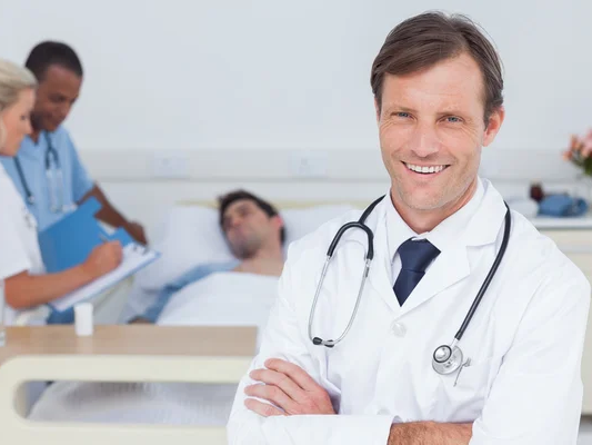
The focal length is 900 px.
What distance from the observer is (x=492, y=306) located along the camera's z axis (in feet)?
4.39

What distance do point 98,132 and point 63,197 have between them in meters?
0.51

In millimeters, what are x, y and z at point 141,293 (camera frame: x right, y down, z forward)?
(-568, 259, 3297)

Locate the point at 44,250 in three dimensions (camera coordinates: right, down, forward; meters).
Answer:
(-0.79, 0.09, 2.81)

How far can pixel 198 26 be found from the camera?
11.6 ft

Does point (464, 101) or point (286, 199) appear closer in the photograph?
point (464, 101)

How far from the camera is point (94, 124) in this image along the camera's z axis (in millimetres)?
3553

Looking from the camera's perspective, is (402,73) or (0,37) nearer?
(402,73)

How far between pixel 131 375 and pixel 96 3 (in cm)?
215

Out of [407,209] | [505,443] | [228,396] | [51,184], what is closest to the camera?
[505,443]

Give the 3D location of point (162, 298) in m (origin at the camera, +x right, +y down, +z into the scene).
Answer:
(-0.47, 0.27, 3.19)

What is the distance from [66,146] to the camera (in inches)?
125

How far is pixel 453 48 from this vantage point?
51.8 inches

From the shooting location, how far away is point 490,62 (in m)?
1.34

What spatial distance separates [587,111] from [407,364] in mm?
2503

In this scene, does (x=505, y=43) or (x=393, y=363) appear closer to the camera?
(x=393, y=363)

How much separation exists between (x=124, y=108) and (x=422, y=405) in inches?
96.9

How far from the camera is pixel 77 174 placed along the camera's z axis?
3.29 meters

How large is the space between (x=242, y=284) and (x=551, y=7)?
171 cm

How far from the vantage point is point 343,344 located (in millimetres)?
1424

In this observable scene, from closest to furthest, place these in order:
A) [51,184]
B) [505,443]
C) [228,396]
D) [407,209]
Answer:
1. [505,443]
2. [407,209]
3. [228,396]
4. [51,184]

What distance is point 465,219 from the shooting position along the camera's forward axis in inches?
55.9

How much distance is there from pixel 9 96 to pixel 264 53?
3.80 feet
